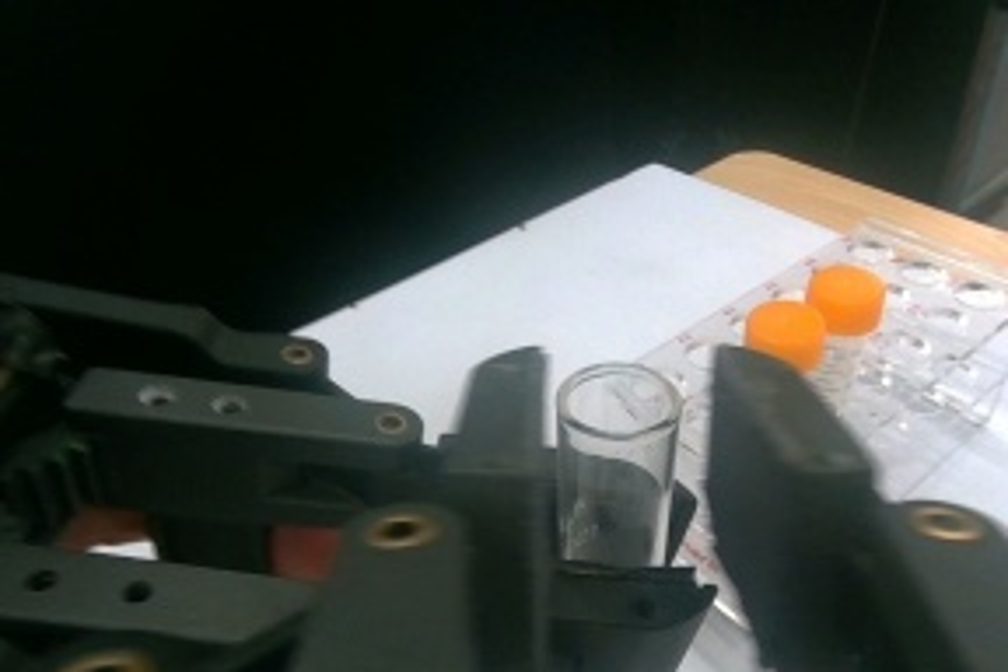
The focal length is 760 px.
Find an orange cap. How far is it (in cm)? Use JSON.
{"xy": [845, 292], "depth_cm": 20.7}
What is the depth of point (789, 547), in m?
0.074
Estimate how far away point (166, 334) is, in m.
0.122
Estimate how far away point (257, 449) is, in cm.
11.4
